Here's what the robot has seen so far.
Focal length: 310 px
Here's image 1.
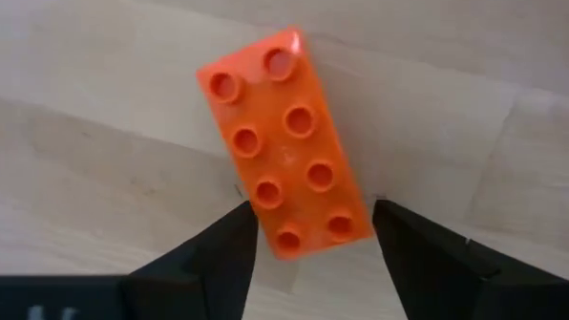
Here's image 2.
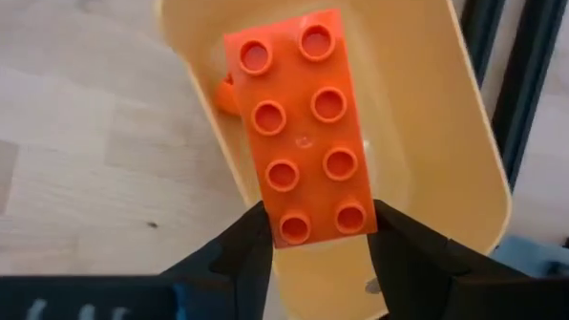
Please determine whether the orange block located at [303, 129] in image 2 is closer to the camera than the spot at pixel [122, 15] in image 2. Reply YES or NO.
YES

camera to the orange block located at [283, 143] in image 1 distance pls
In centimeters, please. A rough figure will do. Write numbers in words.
nine centimetres

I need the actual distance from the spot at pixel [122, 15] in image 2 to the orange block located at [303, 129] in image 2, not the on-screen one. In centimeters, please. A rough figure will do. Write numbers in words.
nineteen centimetres

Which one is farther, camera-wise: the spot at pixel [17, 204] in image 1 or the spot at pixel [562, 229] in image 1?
the spot at pixel [17, 204] in image 1

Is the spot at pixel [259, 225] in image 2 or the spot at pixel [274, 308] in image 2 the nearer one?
the spot at pixel [259, 225] in image 2

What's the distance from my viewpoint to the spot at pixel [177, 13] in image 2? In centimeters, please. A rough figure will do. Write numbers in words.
fifteen centimetres

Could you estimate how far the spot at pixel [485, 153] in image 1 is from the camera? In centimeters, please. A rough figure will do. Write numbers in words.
ten centimetres

